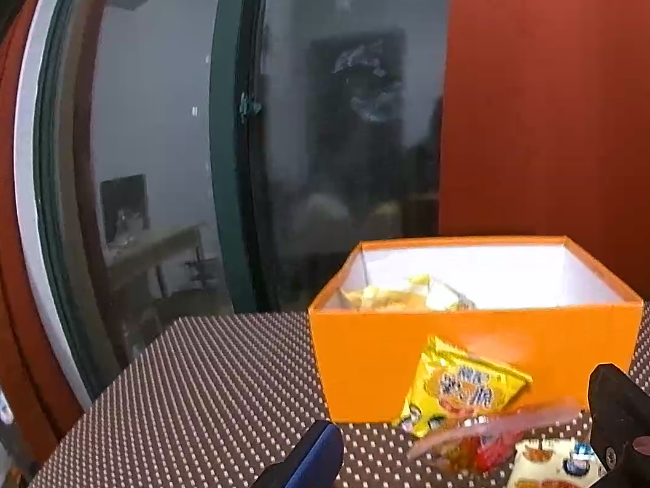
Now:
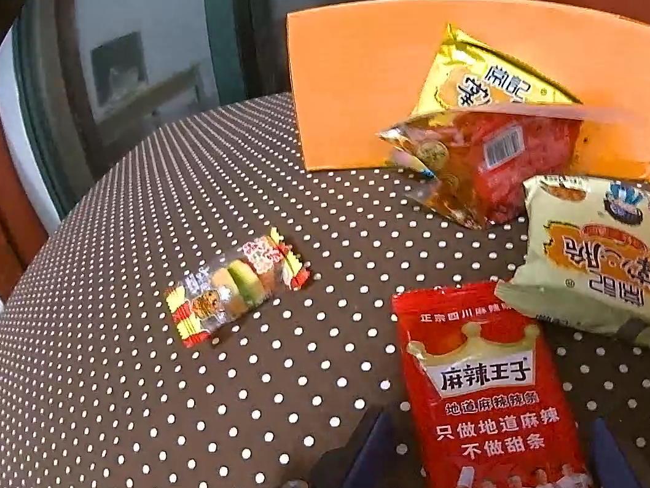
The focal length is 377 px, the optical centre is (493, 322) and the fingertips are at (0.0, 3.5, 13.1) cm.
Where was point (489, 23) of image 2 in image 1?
[458, 326]
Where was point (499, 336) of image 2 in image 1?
out of view
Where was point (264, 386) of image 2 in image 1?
out of view
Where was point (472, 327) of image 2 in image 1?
out of view
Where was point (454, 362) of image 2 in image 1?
out of view
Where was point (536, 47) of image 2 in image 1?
[492, 342]
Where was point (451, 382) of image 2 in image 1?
out of view
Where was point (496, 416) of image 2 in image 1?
out of view
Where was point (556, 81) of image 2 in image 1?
[508, 368]
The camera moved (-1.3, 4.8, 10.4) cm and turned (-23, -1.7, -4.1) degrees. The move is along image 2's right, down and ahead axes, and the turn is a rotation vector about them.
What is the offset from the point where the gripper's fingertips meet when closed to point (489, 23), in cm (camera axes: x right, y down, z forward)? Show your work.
Same point in image 1: (458, 326)
Lens distortion: too large to triangulate
Depth ≈ 14.5 cm
Right of the camera ≈ -0.2 cm
Down from the camera ≈ -15.0 cm
Offset = (right, down, depth) − fingertips = (-0.2, -15.0, 14.5) − (0.0, 3.5, 13.1) = (-0.2, -18.5, 1.4) cm
Between the fingers? no
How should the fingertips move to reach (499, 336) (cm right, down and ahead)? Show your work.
Same point in image 1: out of view, so can't triangulate
Depth ≈ 12.4 cm
Right of the camera = (x − centre x) × depth / focal length = (499 − 493) × 12.4 / 377 = 0.2 cm
Down from the camera = (y − centre y) × depth / focal length = (336 − 322) × 12.4 / 377 = 0.5 cm
Offset = (right, down, depth) − fingertips = (0.2, 0.5, 12.4) − (0.0, 3.5, 13.1) = (0.2, -3.0, -0.7) cm
Between the fingers? no
